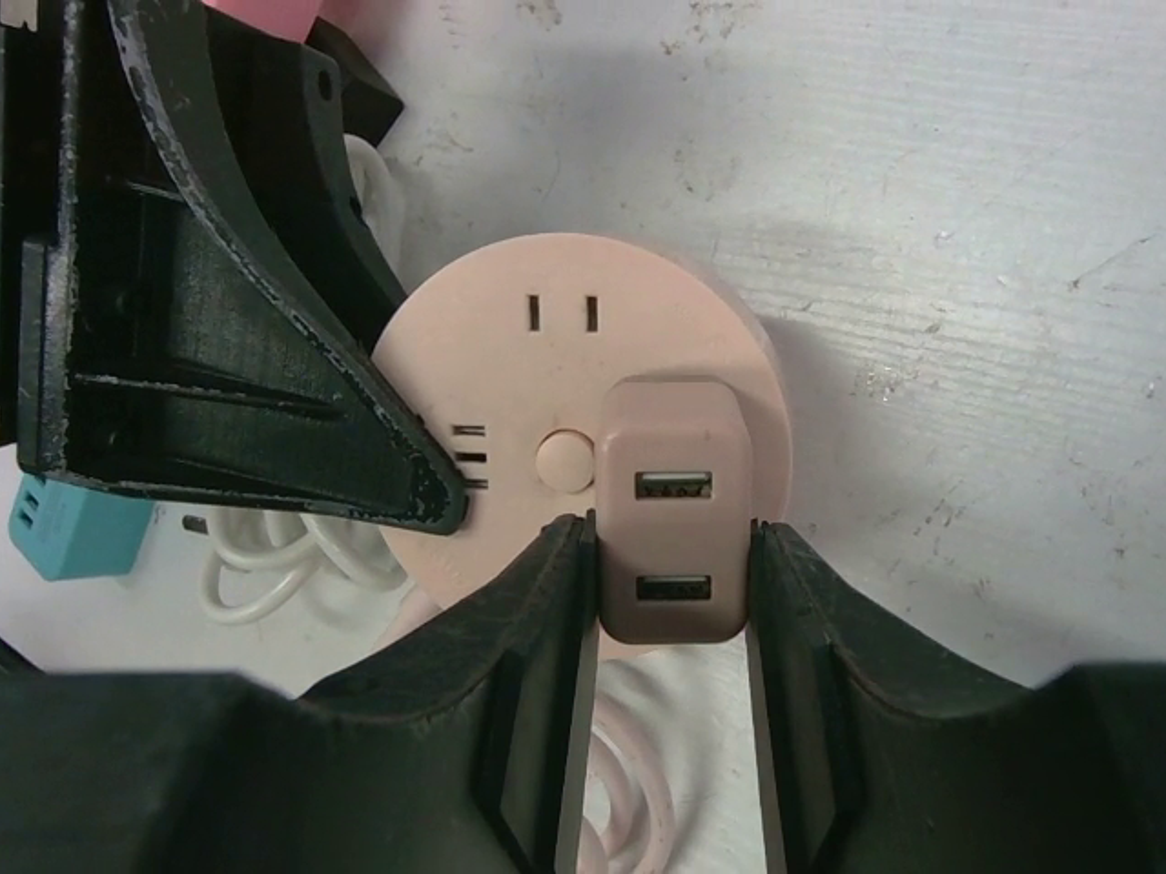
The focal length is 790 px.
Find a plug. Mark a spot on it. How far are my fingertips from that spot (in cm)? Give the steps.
Where the fingertips would meet: pixel (672, 532), depth ≈ 14.9 cm
Plug: pixel (675, 447), depth ≈ 13.3 cm
Ahead = object depth − fingertip depth = 13.3 − 14.9 = -1.6 cm
Right of the fingertips ≈ 0.1 cm
Down from the fingertips ≈ -1.6 cm
Total distance = √(ahead² + right² + down²) = √((-1.6)² + 0.1² + (-1.6)²) = 2.3 cm
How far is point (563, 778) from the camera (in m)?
0.112
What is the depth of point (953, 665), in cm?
7.9
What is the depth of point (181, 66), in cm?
14.8
